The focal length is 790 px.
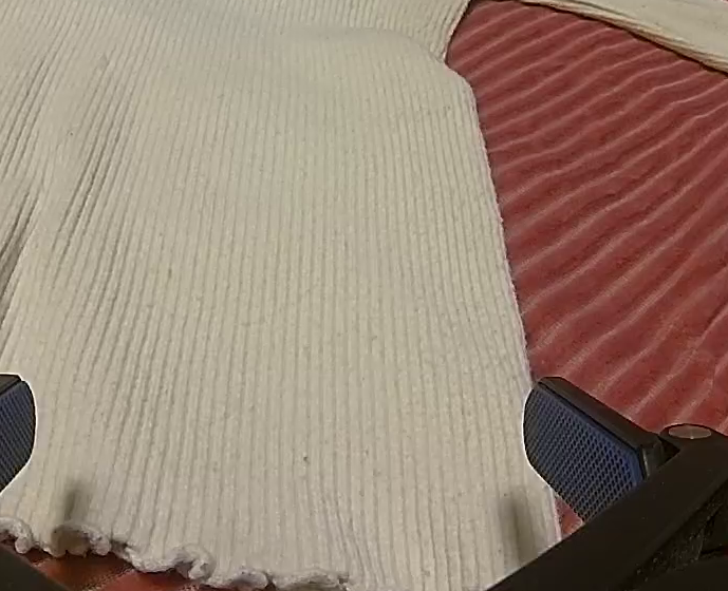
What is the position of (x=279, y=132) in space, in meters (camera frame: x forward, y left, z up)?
(0.290, 0.031, 0.061)

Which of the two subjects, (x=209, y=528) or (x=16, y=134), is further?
(x=16, y=134)

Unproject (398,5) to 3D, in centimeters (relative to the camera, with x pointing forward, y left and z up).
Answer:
(37.0, -1.9, 14.2)

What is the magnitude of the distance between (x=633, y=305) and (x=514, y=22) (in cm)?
19.1

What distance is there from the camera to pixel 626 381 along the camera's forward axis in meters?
0.240

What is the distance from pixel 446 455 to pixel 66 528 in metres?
0.100

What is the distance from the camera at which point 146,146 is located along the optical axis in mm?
273

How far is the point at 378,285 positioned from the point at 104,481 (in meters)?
0.105

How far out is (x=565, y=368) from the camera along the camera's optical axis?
0.785ft

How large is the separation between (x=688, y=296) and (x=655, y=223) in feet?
0.125

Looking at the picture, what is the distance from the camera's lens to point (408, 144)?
0.295 metres

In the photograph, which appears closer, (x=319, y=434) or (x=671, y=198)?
(x=319, y=434)

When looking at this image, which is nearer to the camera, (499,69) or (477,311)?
(477,311)

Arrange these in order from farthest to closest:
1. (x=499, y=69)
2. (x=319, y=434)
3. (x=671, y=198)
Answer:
(x=499, y=69)
(x=671, y=198)
(x=319, y=434)

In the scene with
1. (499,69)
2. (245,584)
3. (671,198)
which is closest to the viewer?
(245,584)

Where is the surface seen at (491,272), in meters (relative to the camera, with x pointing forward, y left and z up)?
(0.258, -0.042, 0.007)

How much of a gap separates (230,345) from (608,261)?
139 mm

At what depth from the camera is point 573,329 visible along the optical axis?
251 millimetres

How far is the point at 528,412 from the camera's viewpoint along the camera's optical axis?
0.456 ft

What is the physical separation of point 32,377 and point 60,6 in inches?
7.99

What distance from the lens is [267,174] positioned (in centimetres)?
27.4

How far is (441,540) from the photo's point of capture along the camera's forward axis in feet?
0.629

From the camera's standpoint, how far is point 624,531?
2.91 inches
